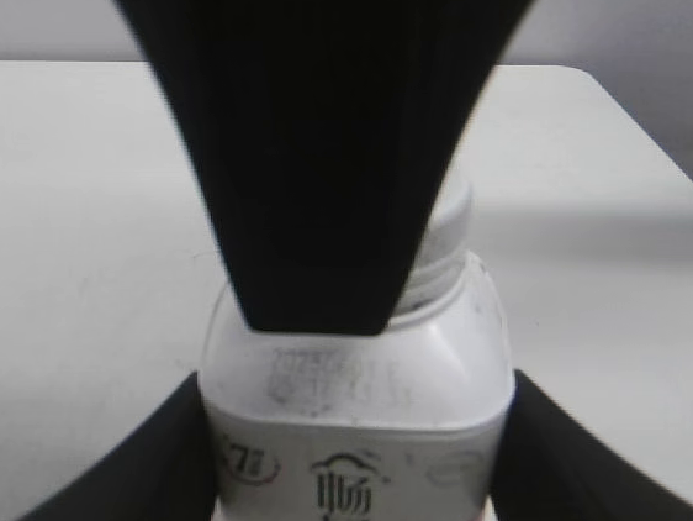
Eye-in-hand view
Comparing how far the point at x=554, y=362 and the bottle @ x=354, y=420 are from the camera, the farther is the point at x=554, y=362.
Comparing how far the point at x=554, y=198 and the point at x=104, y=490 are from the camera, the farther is the point at x=554, y=198.
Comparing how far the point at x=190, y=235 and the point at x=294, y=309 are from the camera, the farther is the point at x=190, y=235.
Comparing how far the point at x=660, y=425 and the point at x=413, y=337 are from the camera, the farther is the point at x=660, y=425.
